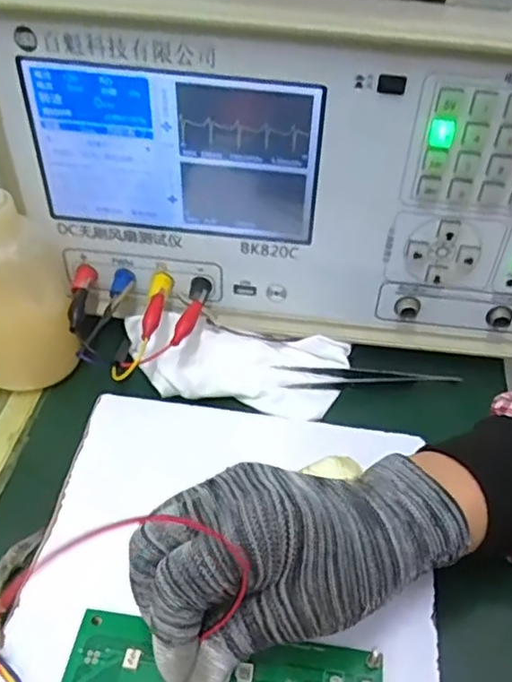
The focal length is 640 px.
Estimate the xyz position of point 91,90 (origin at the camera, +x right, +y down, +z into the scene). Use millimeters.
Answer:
(-85, -128, 356)

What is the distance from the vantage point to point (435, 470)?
0.297 m

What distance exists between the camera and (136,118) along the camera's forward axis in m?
0.362

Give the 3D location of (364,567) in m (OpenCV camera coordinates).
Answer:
(0.043, 0.089, 0.239)

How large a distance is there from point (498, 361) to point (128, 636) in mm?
286

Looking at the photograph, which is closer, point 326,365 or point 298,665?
point 298,665

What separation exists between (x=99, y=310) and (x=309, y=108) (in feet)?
0.621

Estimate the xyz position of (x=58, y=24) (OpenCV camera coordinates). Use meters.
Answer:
(-0.095, -0.150, 0.334)

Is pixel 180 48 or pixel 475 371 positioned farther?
pixel 475 371

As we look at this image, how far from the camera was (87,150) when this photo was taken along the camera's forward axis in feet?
1.236

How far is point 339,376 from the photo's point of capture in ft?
1.340

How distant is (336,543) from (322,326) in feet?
0.699

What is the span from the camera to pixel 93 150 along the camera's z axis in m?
0.376

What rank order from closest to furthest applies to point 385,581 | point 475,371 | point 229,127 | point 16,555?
point 385,581, point 16,555, point 229,127, point 475,371

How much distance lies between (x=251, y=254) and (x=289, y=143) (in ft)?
0.237

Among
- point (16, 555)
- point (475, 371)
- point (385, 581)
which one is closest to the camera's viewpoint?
point (385, 581)

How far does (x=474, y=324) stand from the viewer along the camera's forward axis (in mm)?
415

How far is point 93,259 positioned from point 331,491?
242 mm

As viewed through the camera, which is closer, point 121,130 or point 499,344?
point 121,130

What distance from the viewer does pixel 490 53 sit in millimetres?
311

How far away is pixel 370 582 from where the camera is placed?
241mm

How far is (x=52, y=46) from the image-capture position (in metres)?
0.342

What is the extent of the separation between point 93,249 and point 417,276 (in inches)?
8.00
